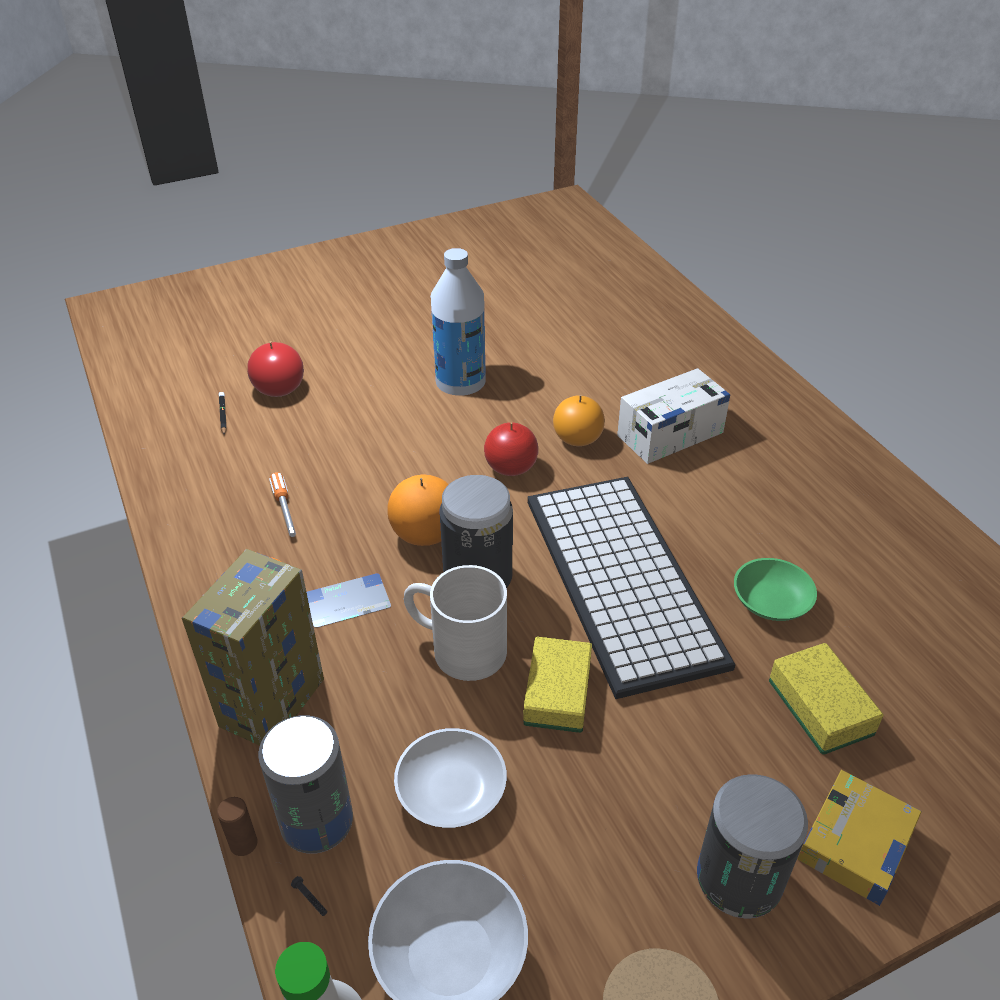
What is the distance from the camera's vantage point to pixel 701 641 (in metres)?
1.041

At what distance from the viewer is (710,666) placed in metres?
1.021

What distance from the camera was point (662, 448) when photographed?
126.8cm

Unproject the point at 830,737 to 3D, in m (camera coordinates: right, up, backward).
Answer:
(0.310, -0.223, -0.940)

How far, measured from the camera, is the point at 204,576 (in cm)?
113.4

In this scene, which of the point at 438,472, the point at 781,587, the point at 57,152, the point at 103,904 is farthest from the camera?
the point at 57,152

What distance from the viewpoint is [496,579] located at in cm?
101.0

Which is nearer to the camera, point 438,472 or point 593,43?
point 438,472

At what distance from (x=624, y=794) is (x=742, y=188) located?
290.3 centimetres

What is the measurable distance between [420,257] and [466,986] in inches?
45.89

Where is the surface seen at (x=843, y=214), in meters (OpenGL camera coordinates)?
(1.120, 0.931, -3.272)

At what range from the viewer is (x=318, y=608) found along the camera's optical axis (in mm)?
1097

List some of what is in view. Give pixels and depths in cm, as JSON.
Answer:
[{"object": "box", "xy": [860, 837], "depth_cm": 86.8}, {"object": "screwdriver", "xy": [282, 498], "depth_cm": 121.0}]

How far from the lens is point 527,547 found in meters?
1.165

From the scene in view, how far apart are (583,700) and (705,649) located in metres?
0.151

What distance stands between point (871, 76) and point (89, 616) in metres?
3.402

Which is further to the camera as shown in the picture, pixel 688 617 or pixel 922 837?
pixel 688 617

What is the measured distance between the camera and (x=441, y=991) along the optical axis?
0.799m
